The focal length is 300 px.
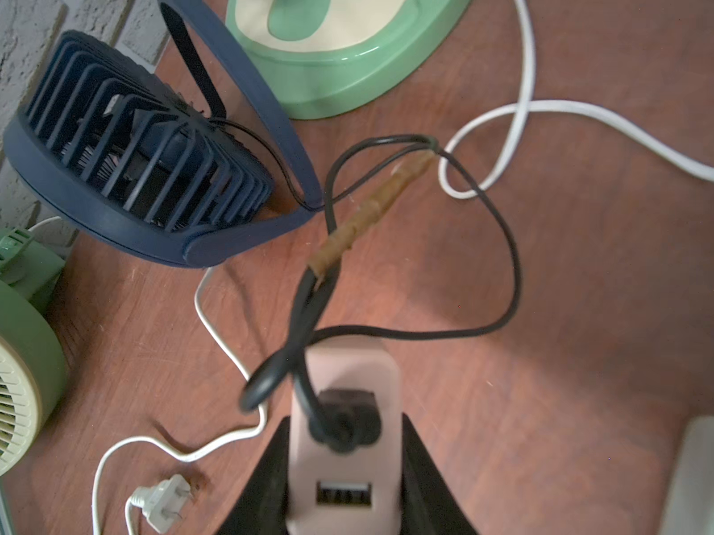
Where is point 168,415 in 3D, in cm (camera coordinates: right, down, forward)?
(-15.3, 11.2, 24.0)

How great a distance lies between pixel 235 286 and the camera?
0.763 feet

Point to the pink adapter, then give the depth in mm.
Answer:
(345, 370), 75 mm

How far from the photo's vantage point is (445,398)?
0.160 metres

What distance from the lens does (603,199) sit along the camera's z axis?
0.145 meters

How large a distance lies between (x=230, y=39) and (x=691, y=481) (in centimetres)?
25.8

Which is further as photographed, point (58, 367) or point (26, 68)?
point (26, 68)

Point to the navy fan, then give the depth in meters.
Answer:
(141, 153), 0.141 meters

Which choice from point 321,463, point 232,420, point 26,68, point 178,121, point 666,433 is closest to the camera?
point 321,463

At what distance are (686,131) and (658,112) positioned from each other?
0.045ft

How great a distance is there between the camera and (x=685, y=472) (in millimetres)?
120

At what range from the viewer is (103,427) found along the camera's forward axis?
272 millimetres

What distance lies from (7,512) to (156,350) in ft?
0.898

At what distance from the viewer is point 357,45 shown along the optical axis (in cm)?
19.2

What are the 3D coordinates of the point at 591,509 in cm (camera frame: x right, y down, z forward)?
(10.0, 9.6, 13.1)

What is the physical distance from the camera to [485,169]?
0.169 meters

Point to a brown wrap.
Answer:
(373, 208)

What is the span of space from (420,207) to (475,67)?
0.085 m

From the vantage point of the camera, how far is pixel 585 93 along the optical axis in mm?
155

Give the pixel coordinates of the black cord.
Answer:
[517,261]

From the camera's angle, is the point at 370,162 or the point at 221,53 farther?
the point at 370,162
